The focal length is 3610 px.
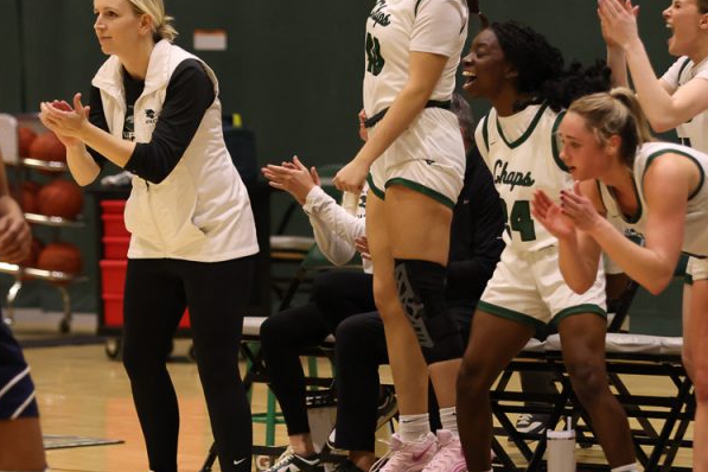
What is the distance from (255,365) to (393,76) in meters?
2.43

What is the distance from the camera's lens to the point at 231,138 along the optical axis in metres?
22.1

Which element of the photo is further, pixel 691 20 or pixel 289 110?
pixel 289 110

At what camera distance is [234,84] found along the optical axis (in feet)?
82.4

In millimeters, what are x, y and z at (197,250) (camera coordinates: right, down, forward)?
(-468, 44, 10828)

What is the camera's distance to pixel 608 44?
38.7 feet

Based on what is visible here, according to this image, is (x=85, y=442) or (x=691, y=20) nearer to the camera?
(x=691, y=20)

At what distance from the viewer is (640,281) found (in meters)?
9.48

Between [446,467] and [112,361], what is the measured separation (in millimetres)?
10269

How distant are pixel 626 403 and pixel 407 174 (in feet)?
5.79

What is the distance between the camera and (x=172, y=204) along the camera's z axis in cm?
1083

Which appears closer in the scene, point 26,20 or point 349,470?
point 349,470

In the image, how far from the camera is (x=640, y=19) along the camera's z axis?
22.3 m

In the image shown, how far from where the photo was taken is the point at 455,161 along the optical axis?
1177cm

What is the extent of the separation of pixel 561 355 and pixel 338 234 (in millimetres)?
1144

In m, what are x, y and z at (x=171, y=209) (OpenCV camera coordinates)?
(-0.55, -0.08, 10.84)

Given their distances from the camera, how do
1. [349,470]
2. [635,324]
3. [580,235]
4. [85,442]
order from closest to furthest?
[580,235] < [349,470] < [85,442] < [635,324]

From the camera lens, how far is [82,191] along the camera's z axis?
80.8ft

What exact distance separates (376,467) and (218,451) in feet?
5.99

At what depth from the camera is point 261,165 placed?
2478 centimetres

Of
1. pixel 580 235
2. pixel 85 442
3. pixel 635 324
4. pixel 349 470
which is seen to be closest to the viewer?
pixel 580 235

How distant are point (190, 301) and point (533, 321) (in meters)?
1.13

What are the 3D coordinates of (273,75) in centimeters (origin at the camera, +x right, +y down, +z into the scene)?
(-55, -110, 2484)
